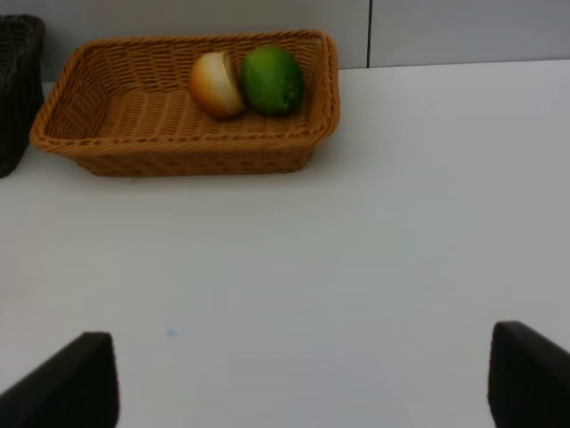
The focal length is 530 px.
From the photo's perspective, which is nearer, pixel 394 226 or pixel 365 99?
pixel 394 226

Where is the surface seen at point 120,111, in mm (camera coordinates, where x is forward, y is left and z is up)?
(613, 186, 120)

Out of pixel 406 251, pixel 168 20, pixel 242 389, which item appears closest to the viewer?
pixel 242 389

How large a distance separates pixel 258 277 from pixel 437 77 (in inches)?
13.59

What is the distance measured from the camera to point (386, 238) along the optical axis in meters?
0.474

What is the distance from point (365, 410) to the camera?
371 millimetres

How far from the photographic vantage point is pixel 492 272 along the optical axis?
440mm

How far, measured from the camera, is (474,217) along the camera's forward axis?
0.482 metres

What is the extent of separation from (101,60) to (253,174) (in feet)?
0.757

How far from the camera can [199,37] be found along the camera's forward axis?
603mm

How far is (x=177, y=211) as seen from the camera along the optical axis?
1.701 ft

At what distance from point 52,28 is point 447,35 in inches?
17.97

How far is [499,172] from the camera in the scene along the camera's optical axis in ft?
1.697

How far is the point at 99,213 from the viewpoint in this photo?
20.67 inches

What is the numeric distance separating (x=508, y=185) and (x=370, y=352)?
0.725 feet

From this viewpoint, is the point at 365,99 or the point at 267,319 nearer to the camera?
the point at 267,319

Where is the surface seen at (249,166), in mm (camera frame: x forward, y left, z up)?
(525, 34, 50)

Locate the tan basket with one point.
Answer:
(134, 134)
